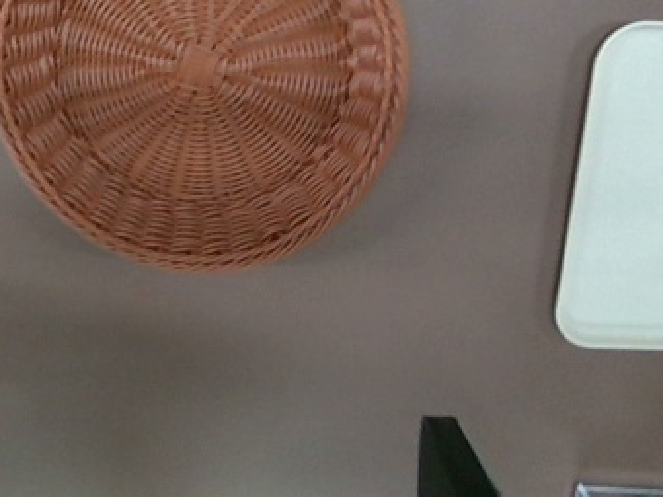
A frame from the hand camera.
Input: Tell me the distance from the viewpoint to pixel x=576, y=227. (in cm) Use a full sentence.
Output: Pixel x=576, y=227 appears at a camera distance of 62.1 cm.
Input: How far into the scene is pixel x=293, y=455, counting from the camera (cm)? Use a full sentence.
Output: Measured from the camera, pixel x=293, y=455 is 69.4 cm away.
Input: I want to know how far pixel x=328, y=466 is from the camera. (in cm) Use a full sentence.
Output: Relative to the camera, pixel x=328, y=466 sits at a depth of 70.0 cm.
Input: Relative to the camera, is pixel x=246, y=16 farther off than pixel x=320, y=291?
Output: no
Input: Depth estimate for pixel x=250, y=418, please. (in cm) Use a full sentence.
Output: The camera depth at pixel x=250, y=418 is 67.8 cm.
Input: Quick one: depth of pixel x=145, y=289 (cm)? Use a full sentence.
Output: Measured from the camera, pixel x=145, y=289 is 62.6 cm away.
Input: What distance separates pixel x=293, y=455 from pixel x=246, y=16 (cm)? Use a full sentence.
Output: Between pixel x=293, y=455 and pixel x=246, y=16, the distance is 38.8 cm.
